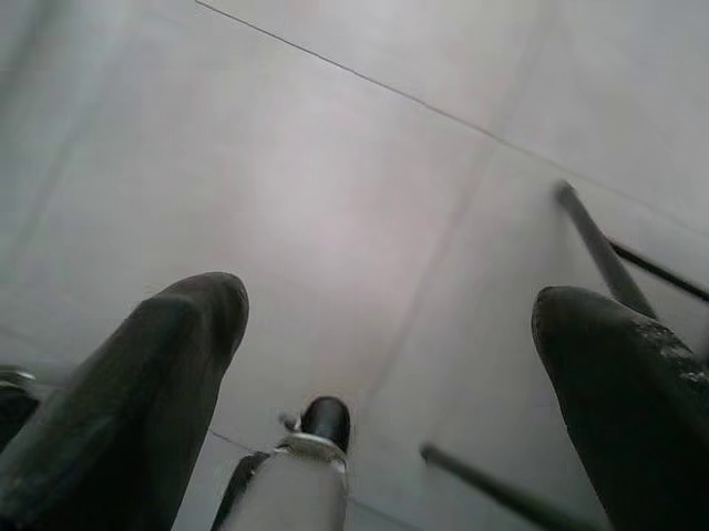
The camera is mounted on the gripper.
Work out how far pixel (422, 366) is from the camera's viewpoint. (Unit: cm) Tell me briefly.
About 63.0 centimeters from the camera.
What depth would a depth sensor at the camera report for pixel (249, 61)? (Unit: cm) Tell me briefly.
64.2 centimeters.
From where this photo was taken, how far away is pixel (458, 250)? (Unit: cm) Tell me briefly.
63.2 centimeters.
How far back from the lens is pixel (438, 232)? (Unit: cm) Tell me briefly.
The depth is 63.4 centimeters.
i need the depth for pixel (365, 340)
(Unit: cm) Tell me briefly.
Maybe 63.3 centimeters.
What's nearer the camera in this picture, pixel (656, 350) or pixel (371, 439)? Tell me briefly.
It's pixel (656, 350).
